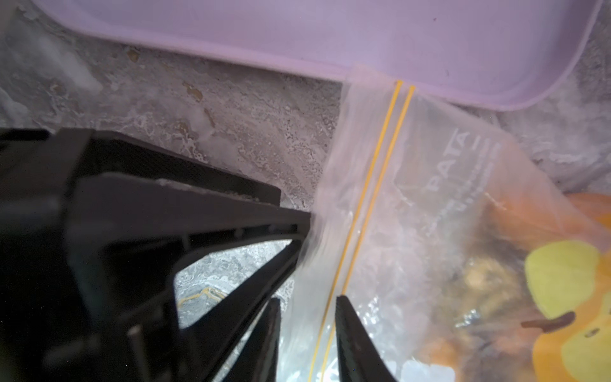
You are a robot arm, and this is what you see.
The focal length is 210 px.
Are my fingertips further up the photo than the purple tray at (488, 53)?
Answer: no
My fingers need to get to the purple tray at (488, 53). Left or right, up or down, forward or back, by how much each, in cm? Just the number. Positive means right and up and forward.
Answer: [9.9, 9.7, 7.3]
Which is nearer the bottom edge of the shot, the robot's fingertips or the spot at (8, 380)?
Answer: the spot at (8, 380)
